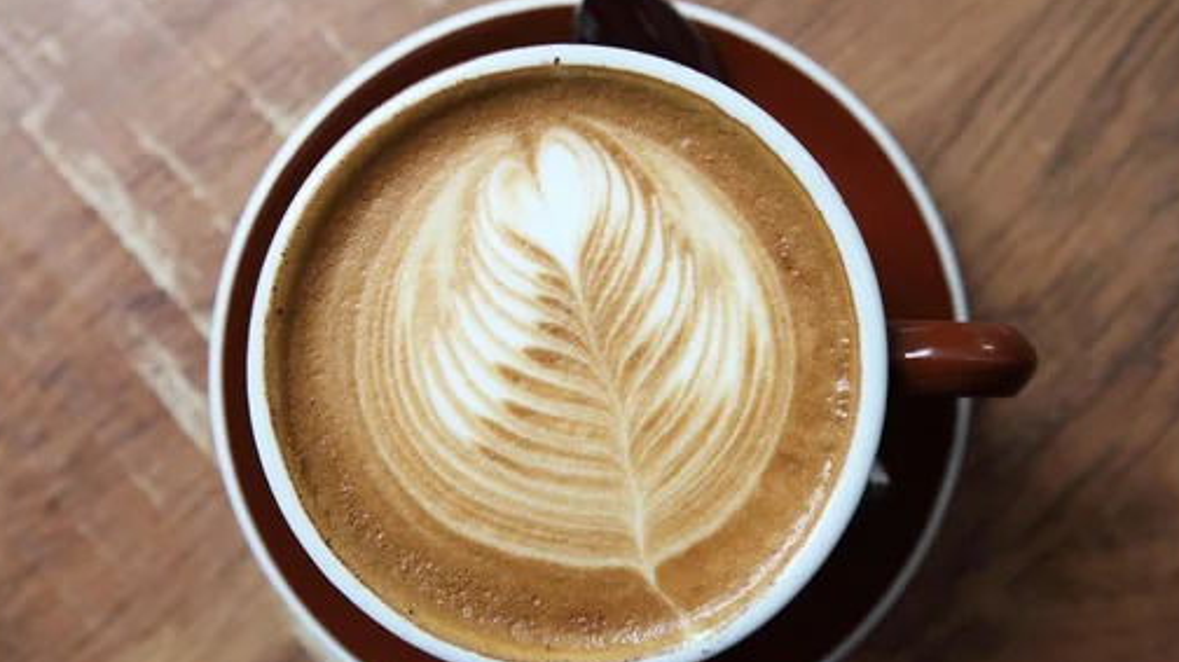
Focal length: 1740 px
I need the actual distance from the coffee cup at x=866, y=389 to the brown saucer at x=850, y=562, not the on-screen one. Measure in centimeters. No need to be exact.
Roughly 5 centimeters in a straight line.
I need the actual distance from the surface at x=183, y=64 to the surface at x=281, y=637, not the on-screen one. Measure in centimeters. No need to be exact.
Roughly 12 centimeters in a straight line.
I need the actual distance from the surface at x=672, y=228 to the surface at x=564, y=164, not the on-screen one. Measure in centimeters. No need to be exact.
Roughly 2 centimeters in a straight line.
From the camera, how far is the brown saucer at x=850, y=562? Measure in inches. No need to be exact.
It's 13 inches away.
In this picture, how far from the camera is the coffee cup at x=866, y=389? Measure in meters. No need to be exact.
The depth is 0.28 meters.
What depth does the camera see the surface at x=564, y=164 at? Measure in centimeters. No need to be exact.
Looks like 29 centimeters.
